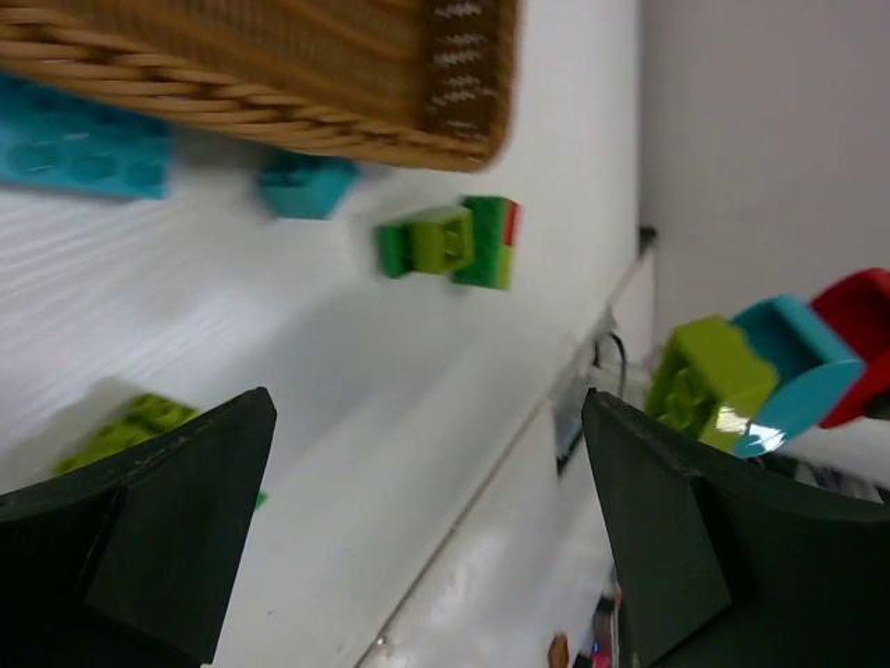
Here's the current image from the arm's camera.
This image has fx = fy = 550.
hand lateral shift for the blue brick at pixel <303, 187>: 0.054 m left
remaining stroke from fingertips to the blue brick at pixel <303, 187>: 0.114 m
